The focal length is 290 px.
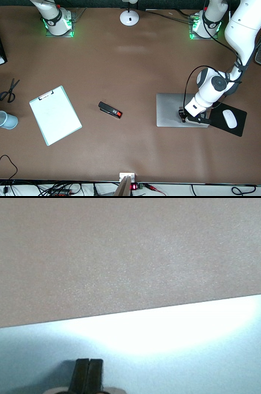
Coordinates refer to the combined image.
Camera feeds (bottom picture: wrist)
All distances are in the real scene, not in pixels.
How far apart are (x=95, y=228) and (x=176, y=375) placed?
112mm

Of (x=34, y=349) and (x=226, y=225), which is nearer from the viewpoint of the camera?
(x=34, y=349)

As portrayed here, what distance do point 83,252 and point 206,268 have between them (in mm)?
90

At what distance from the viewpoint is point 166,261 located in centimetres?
20.7

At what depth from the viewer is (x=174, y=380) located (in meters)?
0.197

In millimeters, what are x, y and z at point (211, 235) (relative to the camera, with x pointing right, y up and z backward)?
(60, 45, -217)

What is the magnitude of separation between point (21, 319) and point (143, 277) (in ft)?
0.282

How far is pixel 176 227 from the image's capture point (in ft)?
0.690

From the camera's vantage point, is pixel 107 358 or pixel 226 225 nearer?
pixel 107 358

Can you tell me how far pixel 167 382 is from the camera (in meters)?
0.196

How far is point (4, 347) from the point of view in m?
0.174

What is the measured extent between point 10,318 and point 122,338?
0.239 feet

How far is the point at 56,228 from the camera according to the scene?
19.0 cm

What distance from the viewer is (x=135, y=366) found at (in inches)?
7.54

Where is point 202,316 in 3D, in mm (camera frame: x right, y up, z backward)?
(49, -14, -206)

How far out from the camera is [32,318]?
18.3cm
